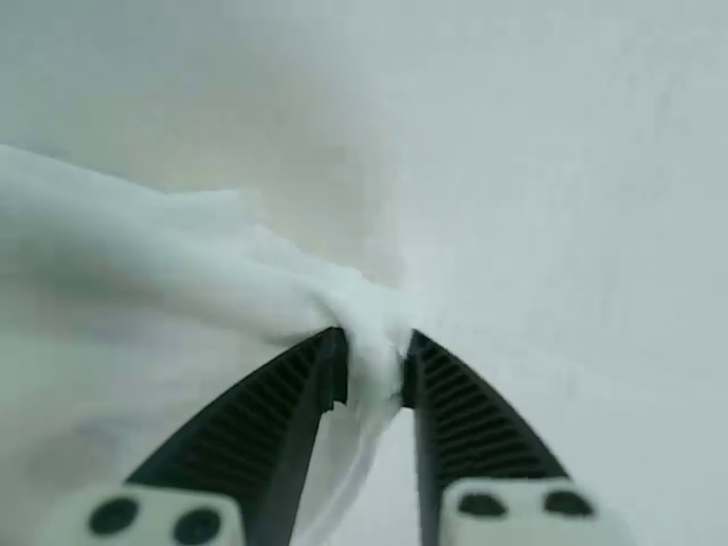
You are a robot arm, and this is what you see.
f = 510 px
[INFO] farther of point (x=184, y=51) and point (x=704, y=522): point (x=704, y=522)
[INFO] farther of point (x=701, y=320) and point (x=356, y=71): point (x=701, y=320)
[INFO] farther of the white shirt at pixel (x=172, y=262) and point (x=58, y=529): white shirt at pixel (x=172, y=262)
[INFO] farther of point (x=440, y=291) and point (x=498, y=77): point (x=440, y=291)
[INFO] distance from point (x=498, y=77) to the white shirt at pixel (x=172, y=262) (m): 0.09
